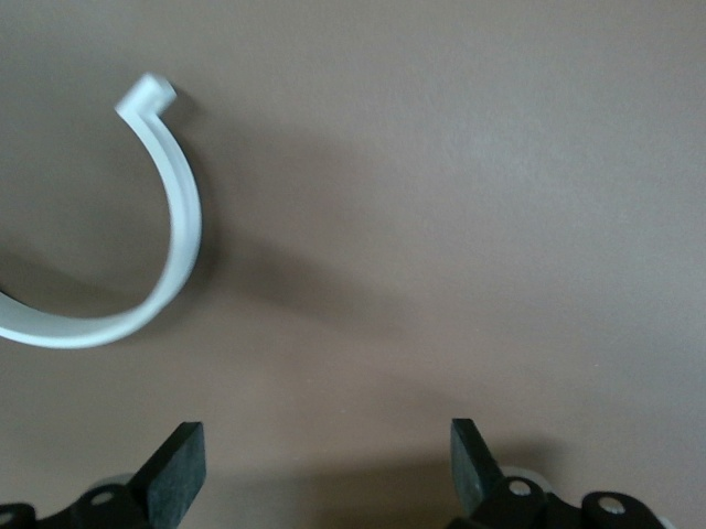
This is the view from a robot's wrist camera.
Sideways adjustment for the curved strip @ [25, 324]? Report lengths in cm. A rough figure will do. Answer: Left: 19 centimeters.
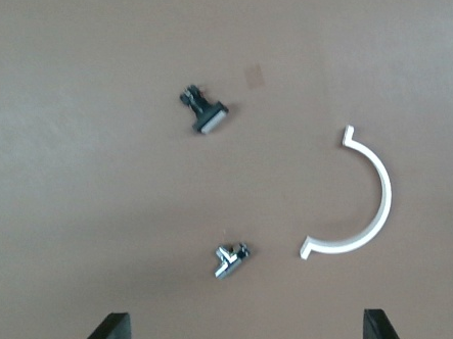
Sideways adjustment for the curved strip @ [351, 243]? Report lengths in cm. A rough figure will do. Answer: Right: 12 centimeters.
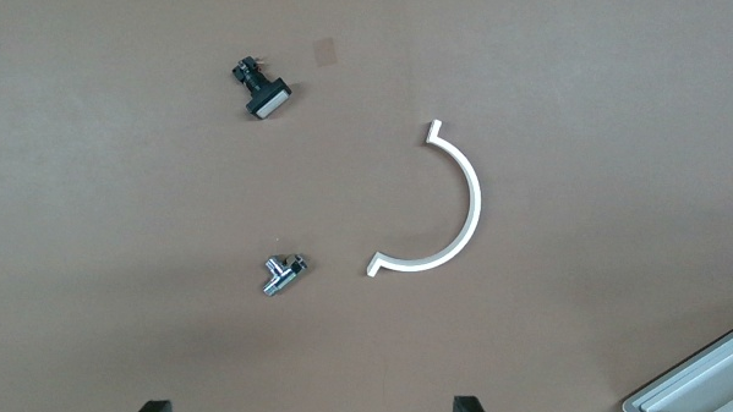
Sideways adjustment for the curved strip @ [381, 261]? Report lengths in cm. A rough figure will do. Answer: Right: 5 centimeters.
